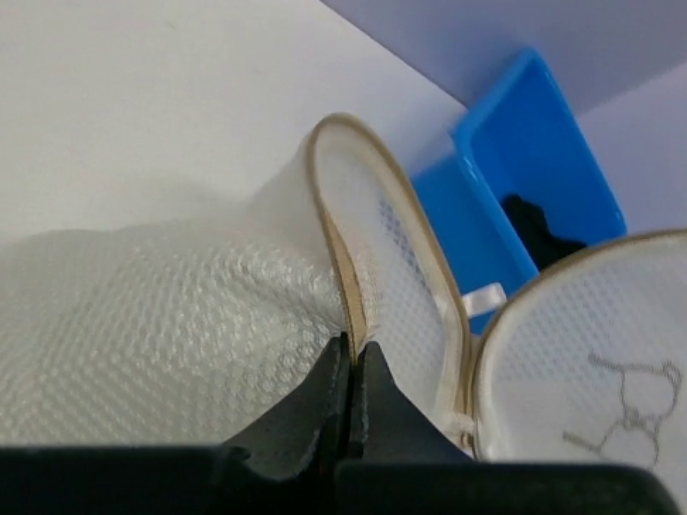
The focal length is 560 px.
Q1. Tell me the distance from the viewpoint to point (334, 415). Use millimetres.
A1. about 92 millimetres

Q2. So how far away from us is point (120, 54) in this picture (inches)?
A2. about 15.9 inches

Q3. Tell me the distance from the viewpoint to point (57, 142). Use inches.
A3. about 13.6 inches

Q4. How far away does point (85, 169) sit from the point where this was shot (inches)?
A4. about 13.9 inches

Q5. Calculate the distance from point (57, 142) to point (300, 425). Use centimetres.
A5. about 32.2 centimetres

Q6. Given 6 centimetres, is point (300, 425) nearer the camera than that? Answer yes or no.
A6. no

